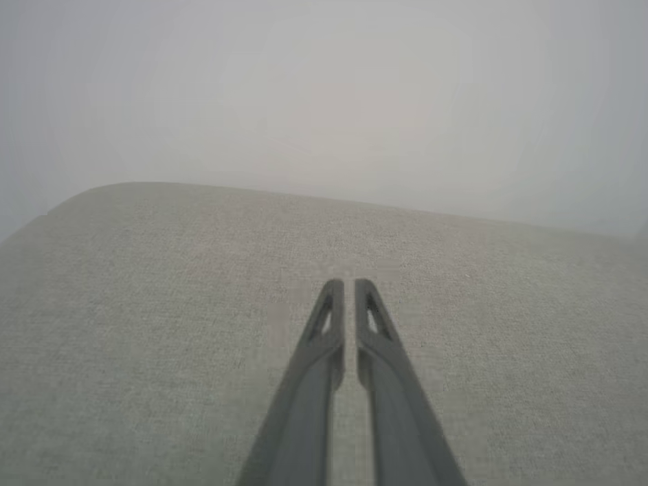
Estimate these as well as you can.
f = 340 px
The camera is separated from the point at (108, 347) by 23.3 cm.
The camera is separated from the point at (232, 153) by 61.2 cm.
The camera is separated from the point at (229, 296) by 27.8 cm.
